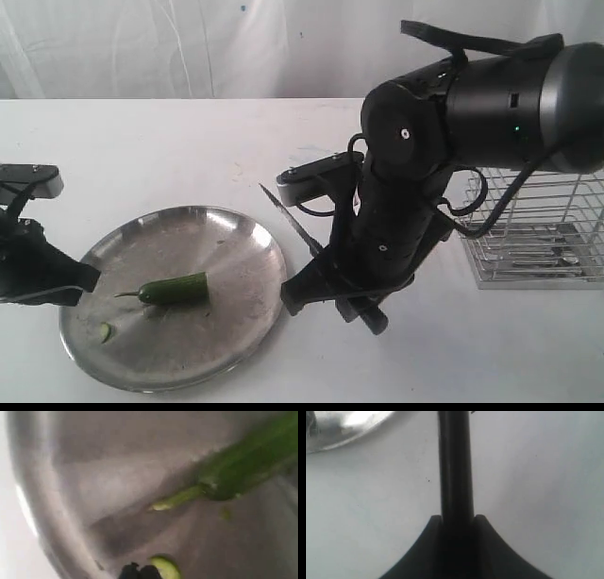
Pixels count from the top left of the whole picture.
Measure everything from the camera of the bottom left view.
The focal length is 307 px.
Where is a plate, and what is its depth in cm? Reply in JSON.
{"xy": [124, 445], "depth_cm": 17.5}
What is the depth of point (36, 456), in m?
0.170
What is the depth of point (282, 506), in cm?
19.0
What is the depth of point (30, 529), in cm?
16.8
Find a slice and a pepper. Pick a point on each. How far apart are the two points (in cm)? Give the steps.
Slice: at (168, 573), depth ≈ 17.5 cm
Pepper: at (261, 454), depth ≈ 17.0 cm
Offset in the image plane ≈ 8.3 cm
Depth offset = 17.5 - 17.0 = 0.5 cm
Straight-line distance = √(offset in the image plane² + depth offset²) = √(8.3² + 0.5²) = 8.3 cm
